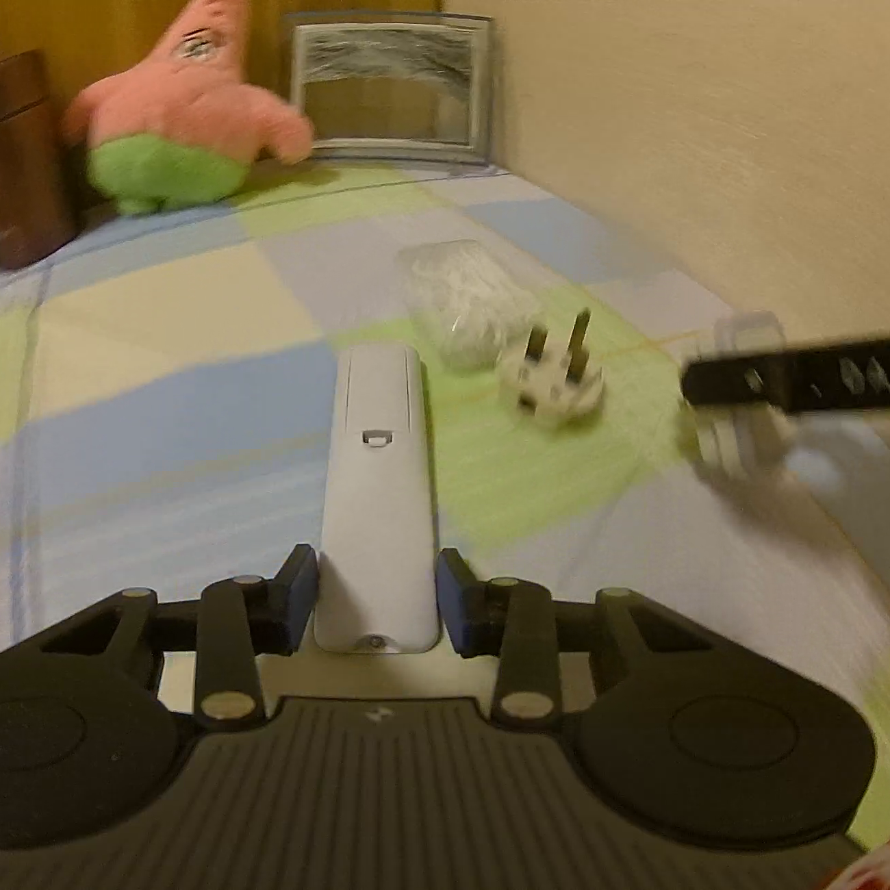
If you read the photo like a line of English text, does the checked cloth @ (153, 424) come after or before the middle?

before

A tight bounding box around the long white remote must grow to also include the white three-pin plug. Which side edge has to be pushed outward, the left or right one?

right

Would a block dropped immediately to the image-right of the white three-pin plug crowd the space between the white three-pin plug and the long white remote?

no

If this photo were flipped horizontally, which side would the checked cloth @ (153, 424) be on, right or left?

right

